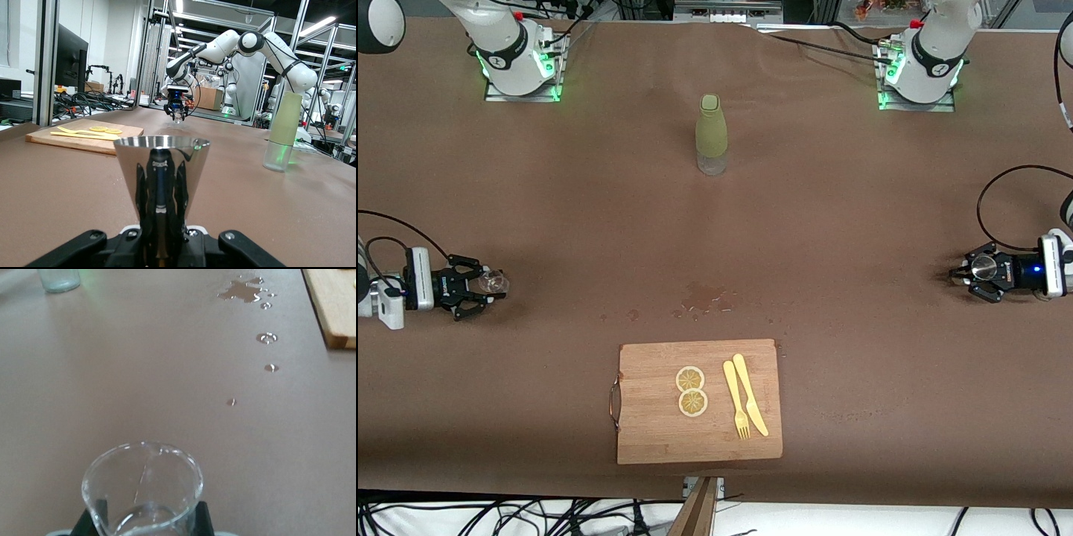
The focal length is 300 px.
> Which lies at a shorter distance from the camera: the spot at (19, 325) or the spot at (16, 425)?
spot at (16, 425)
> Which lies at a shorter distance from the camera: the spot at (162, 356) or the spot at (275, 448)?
spot at (275, 448)
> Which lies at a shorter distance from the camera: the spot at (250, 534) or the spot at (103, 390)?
spot at (250, 534)
